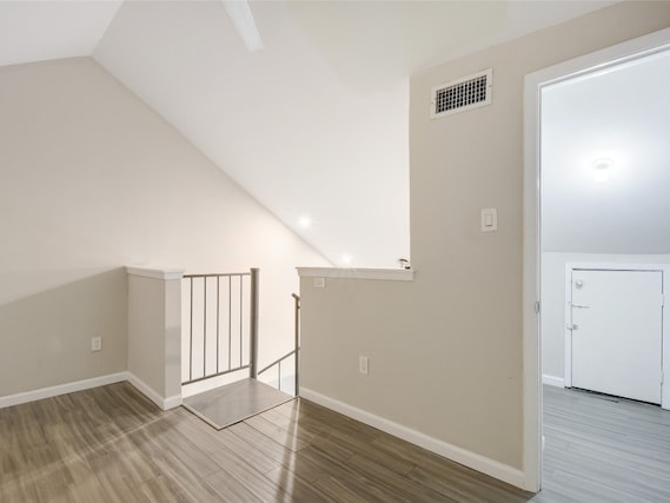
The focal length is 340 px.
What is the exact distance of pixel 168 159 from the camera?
3632 millimetres

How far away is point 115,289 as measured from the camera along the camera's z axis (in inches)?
126

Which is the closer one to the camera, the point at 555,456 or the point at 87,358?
the point at 555,456

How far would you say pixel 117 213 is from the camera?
10.6 feet

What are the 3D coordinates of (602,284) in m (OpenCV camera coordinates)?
(2.43, 0.30, 3.25)

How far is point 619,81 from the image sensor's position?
219 centimetres

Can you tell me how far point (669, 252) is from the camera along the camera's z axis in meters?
2.95

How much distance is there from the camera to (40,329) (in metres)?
2.77

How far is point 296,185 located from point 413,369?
2425 mm

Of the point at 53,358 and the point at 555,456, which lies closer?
the point at 555,456

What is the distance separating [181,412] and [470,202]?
2.53 metres

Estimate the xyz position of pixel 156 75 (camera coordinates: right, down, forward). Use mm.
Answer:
(-1666, -1628, 3107)

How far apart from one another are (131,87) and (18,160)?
1227 millimetres

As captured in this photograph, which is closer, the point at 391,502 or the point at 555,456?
the point at 391,502

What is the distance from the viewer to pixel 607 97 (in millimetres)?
2286

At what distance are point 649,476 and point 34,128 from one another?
4.88 metres

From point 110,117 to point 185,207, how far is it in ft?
3.61

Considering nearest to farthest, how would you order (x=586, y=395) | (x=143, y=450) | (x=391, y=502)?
(x=391, y=502) → (x=143, y=450) → (x=586, y=395)

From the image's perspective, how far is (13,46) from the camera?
92.9 inches

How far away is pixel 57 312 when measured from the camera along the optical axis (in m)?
2.85

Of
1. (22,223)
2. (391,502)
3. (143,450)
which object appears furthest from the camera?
(22,223)

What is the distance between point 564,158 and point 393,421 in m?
2.36

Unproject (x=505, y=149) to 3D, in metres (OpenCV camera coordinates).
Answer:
(0.90, -0.54, 1.87)
